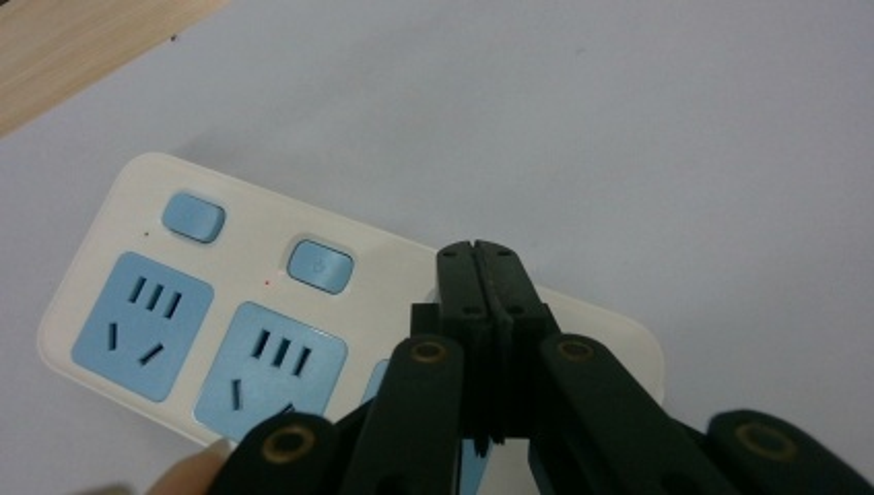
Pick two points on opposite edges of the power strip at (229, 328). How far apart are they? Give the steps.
Physical size ~ 6.9 cm
Opposite edges: (190, 436), (279, 194)
Apparent size = sqrt((279 - 190)**2 + (436 - 194)**2) = 258 px
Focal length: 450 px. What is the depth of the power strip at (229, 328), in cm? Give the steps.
Depth = focal length * physical size / apparent size = 450 * 6.9 / 258 = 12.0 cm
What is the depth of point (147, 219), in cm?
13.3
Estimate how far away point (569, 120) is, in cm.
15.6
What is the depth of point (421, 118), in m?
0.163
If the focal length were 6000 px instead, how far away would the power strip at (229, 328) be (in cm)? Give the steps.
Depth = focal length * physical size / apparent size = 6000 * 6.9 / 258 = 160.5 cm
